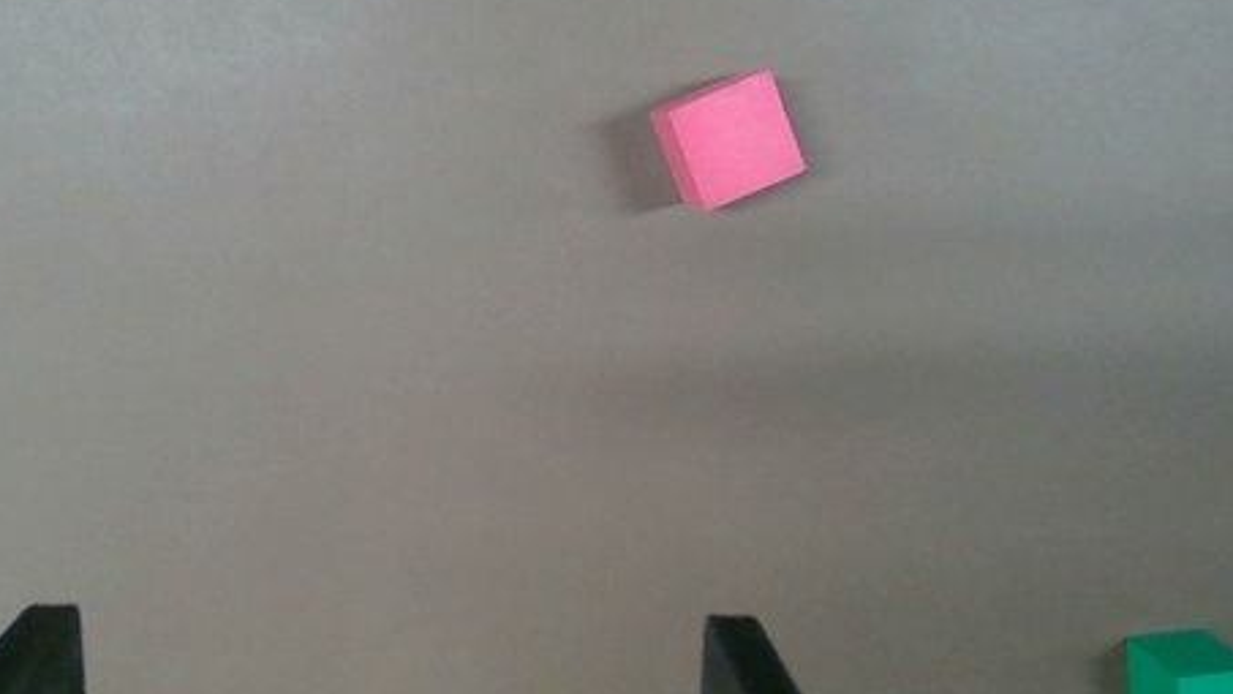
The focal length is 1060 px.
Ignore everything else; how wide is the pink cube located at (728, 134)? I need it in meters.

About 0.067 meters across.

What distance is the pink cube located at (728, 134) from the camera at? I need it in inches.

The camera is 22.6 inches from the pink cube located at (728, 134).

